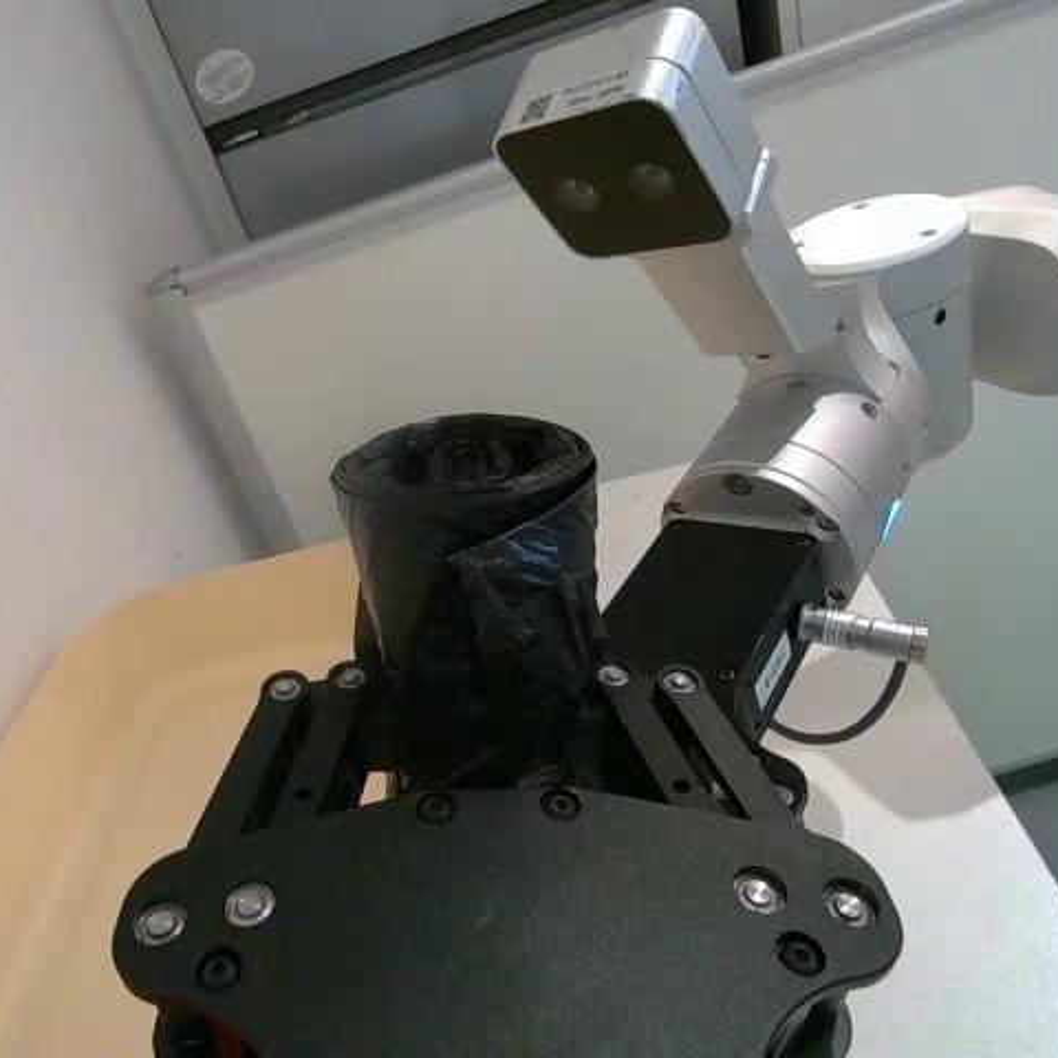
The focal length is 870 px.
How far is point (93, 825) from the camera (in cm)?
56.2
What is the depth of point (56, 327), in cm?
68.1
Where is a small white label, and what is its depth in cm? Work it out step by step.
Pixel: (223, 76)
Endpoints: (197, 76), (252, 76)
Span in pixels = 252 - 197 = 55 px
Physical span ≈ 6.1 cm
Distance from the camera = focal length * physical span / span in pixels = 870 * 6.1 / 55 = 96.5 cm
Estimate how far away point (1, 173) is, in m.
0.651
